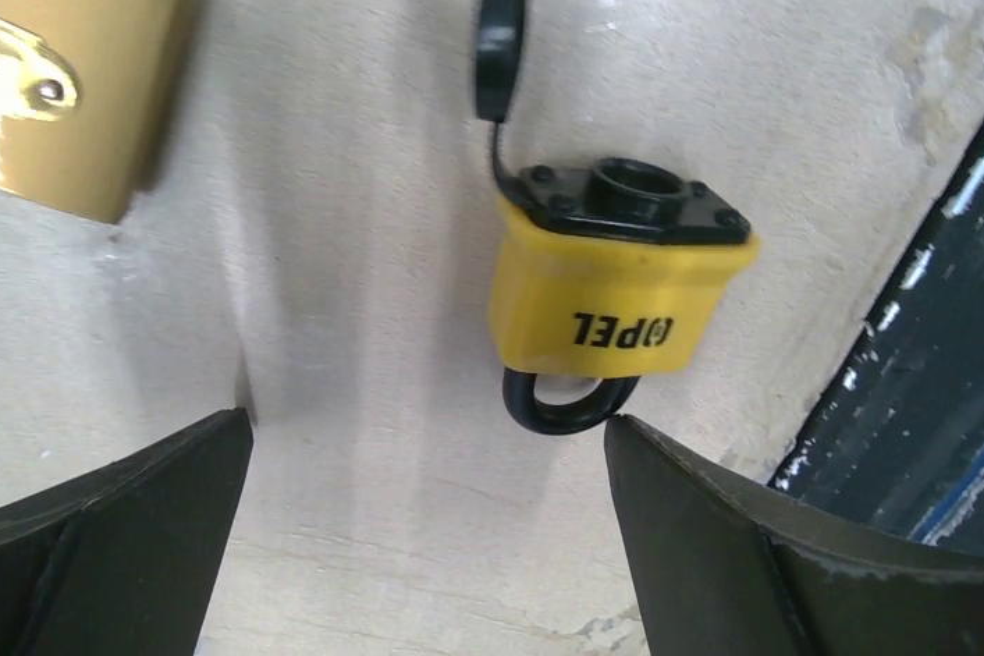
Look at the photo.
**Question:** Looking from the camera, on which side of the brass padlock @ (16,78) would you find the yellow padlock @ (627,244), left or right?
[A] right [B] left
**Answer:** [A]

**Question:** Which way would a fan aimed from the brass padlock @ (16,78) at the yellow padlock @ (627,244) push the air, left or right as seen by the camera?
[A] left [B] right
**Answer:** [B]

